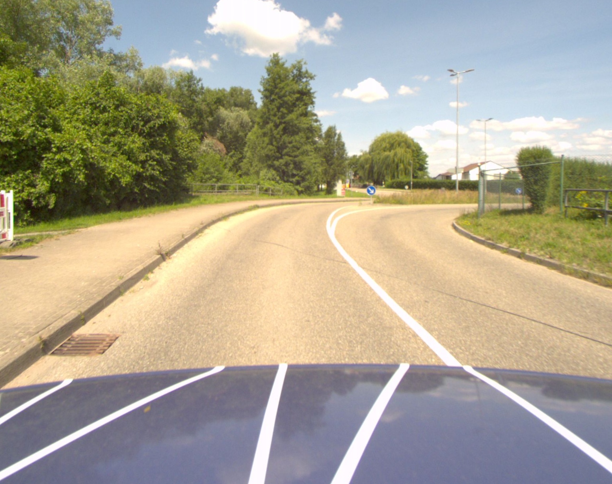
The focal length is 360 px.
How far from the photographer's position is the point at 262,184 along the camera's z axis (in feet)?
108

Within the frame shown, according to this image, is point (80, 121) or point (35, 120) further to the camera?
point (80, 121)

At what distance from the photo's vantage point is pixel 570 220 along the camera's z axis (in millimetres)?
11186

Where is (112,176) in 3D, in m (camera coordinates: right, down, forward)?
(-7.59, -2.51, 13.26)

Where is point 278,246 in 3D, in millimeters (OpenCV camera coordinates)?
(-733, 79, 9046)

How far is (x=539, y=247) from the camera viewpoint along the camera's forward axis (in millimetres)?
8436

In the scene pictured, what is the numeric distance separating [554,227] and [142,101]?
16888 mm

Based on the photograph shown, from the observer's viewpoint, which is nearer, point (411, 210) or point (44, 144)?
point (44, 144)

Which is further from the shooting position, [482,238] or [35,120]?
[35,120]

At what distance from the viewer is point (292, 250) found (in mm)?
8451

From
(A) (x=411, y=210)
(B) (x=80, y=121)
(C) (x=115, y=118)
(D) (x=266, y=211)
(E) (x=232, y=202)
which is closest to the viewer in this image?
(B) (x=80, y=121)

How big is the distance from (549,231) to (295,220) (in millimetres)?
8267

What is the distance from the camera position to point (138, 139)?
1493 centimetres

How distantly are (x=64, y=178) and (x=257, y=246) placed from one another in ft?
24.0

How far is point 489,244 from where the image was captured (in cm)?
912

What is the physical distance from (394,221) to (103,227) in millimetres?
10689

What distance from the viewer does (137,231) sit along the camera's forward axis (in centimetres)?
1027

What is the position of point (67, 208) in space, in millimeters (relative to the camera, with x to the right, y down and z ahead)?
(-8581, -1202, 12305)

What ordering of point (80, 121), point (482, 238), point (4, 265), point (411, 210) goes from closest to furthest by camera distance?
point (4, 265) < point (482, 238) < point (80, 121) < point (411, 210)

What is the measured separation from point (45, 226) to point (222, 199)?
14.4 m

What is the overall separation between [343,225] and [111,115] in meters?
10.6

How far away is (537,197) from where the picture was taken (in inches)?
527

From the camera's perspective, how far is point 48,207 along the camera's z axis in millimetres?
10365
